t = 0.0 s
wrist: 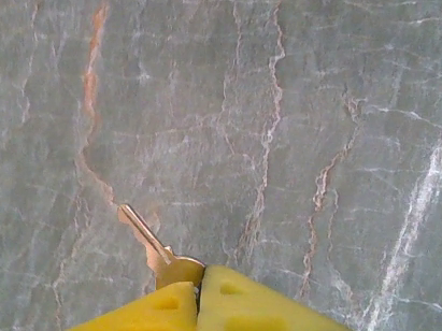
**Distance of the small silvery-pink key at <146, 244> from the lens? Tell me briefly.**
The estimated depth of the small silvery-pink key at <146, 244> from the camera is 17.8 centimeters.

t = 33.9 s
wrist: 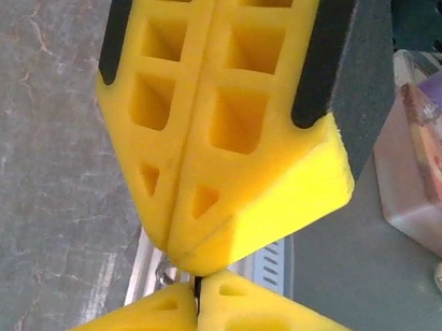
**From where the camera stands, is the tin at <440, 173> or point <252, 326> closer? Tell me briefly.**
Comparing the tin at <440, 173> with point <252, 326>, the nearer to the camera is point <252, 326>.

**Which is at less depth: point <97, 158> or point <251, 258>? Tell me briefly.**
Of point <97, 158> and point <251, 258>, the camera is closer to point <97, 158>.

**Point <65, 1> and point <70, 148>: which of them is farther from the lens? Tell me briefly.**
Comparing point <65, 1> with point <70, 148>, the object at greater depth is point <65, 1>.

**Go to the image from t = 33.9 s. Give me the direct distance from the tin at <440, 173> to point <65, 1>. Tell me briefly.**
The distance from the tin at <440, 173> to point <65, 1> is 54.8 centimeters.

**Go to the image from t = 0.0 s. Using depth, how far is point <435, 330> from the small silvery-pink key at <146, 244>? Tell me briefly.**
Point <435, 330> and the small silvery-pink key at <146, 244> are 11.7 centimeters apart.

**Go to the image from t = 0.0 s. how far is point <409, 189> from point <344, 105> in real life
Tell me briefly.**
In the real scene, point <344, 105> and point <409, 189> are separated by 4.3 centimeters, point to point.

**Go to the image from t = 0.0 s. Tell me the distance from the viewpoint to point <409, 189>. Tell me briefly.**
Point <409, 189> has a depth from the camera of 18.0 centimeters.

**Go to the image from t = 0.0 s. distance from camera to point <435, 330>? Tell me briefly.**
Point <435, 330> appears at a camera distance of 17.2 centimeters.

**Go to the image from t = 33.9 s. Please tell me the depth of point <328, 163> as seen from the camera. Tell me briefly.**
The camera is separated from point <328, 163> by 7.2 centimeters.

